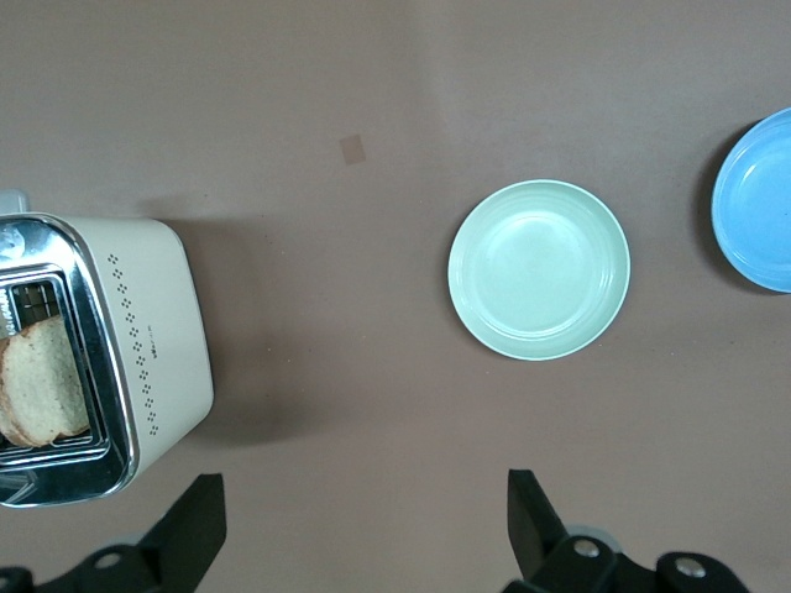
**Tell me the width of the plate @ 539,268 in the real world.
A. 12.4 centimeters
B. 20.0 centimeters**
B

